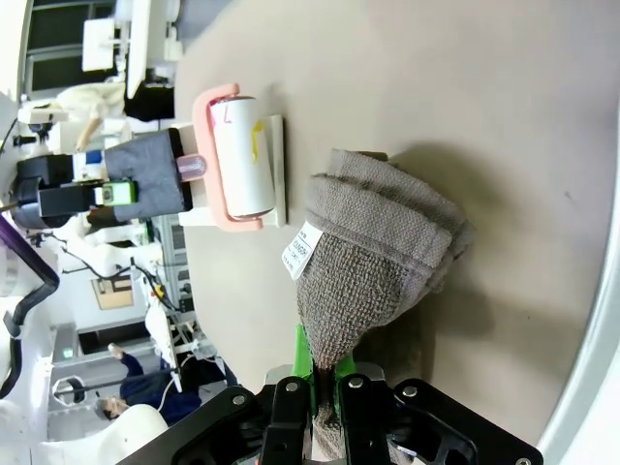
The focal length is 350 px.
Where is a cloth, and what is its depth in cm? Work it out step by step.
Position in the image: (392, 239)
Opposite edges: (308, 340), (411, 177)
Size in the image = sqrt((411 - 308)**2 + (340 - 177)**2) = 193 px
Actual size ~ 7.0 cm
Distance from the camera = focal length * actual size / size in the image = 350 * 7.0 / 193 = 12.7 cm
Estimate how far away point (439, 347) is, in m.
0.203
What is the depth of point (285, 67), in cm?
30.2
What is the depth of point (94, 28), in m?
3.237
